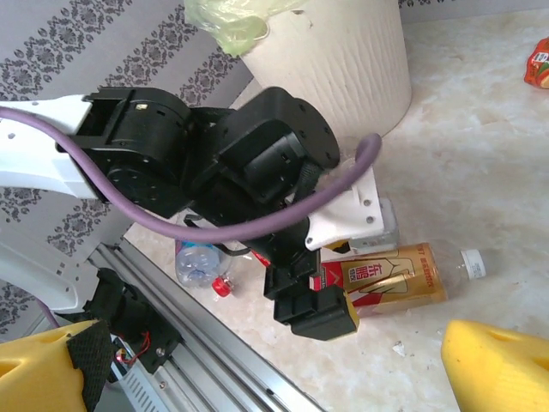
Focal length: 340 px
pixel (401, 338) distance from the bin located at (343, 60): 35.2cm
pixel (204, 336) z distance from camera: 51.5cm
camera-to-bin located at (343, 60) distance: 44.3cm
